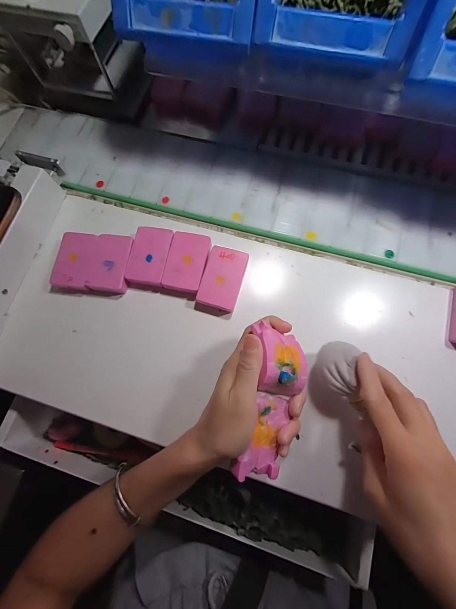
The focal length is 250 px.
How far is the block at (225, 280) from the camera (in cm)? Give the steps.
Opposite edges: (231, 248), (213, 314)
Real span ≈ 8.0 cm
Span in the image = √((231 − 213)² + (314 − 248)²) = 68 px
Distance from the camera = focal length × real span ÷ span in the image = 250 × 8.0 ÷ 68 = 29.4 cm
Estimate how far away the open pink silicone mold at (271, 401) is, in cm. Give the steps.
Opposite edges: (265, 322), (241, 482)
Real span ≈ 13.8 cm
Span in the image = √((265 − 241)² + (482 − 322)²) = 162 px
Distance from the camera = focal length × real span ÷ span in the image = 250 × 13.8 ÷ 162 = 21.3 cm
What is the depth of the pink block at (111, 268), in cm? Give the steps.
Opposite edges: (111, 234), (104, 294)
Real span ≈ 7.2 cm
Span in the image = √((111 − 104)² + (294 − 234)²) = 60 px
Distance from the camera = focal length × real span ÷ span in the image = 250 × 7.2 ÷ 60 = 30.0 cm
